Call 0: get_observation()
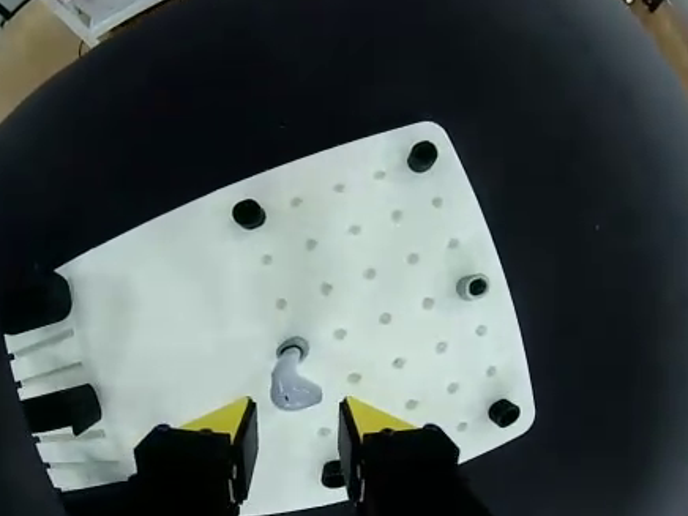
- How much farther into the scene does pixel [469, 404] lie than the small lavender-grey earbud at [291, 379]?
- About 25 mm.
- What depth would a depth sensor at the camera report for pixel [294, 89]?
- About 159 mm.
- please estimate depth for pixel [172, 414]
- About 131 mm.
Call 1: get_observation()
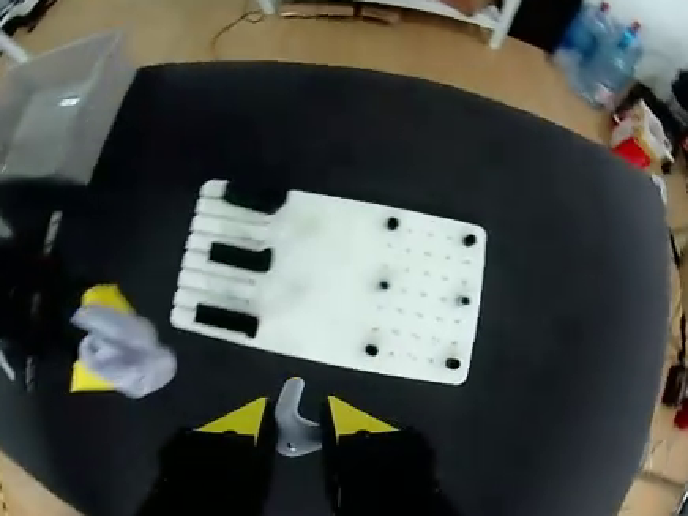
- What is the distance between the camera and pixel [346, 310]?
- About 305 mm.
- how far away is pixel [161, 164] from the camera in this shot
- About 343 mm.
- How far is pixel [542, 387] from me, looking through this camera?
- About 297 mm.
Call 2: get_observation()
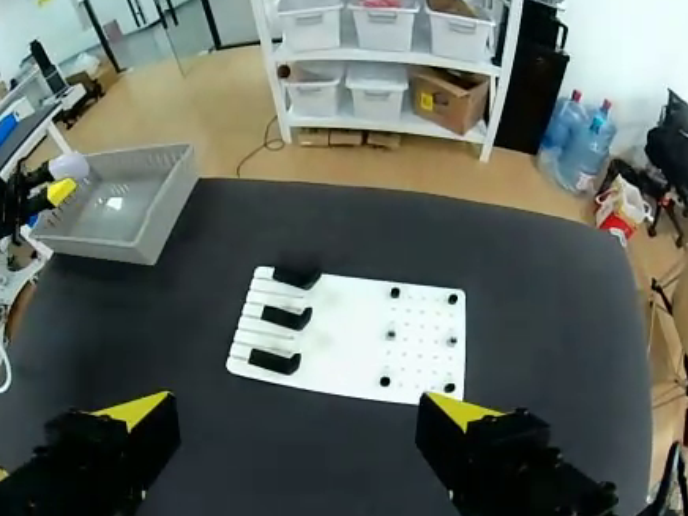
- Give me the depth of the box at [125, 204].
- About 585 mm.
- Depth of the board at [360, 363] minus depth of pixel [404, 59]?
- About -927 mm.
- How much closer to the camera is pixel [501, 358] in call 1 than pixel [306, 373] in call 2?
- 81 mm.
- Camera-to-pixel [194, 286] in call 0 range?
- About 140 mm.
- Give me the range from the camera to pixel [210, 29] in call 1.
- About 1329 mm.
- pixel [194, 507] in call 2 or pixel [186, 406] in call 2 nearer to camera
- Pixel [194, 507] in call 2.
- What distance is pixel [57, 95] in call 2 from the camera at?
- About 2316 mm.
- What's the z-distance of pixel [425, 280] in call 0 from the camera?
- About 141 mm.
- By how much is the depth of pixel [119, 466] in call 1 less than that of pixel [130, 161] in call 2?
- 317 mm.
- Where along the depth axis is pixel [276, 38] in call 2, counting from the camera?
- About 1517 mm.
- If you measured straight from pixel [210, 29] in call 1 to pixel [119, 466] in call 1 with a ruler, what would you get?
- About 1838 mm.
